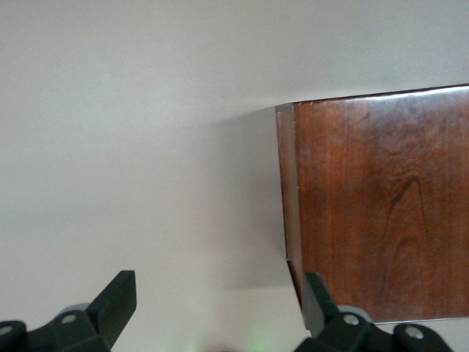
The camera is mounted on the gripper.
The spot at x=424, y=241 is 8.3 inches above the work surface.
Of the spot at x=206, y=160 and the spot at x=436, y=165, the spot at x=206, y=160 is lower.
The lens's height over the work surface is 23.3 inches.
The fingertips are 17.5 inches off the work surface.
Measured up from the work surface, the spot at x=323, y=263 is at 8.3 inches.
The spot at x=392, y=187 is 8.3 inches above the work surface.
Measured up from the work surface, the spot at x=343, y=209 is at 8.3 inches.
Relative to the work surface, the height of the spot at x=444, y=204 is 8.3 inches.
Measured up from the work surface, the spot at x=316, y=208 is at 8.3 inches.
